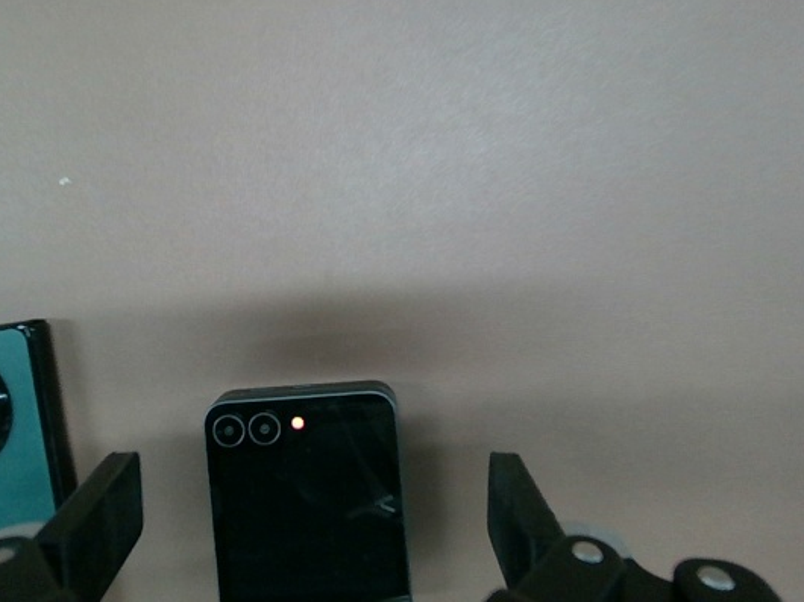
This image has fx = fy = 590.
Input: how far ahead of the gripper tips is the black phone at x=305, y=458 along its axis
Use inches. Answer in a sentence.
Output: Ignoring sideways offset, the black phone at x=305, y=458 is ahead of the fingertips along the gripper's axis by 1.9 inches.
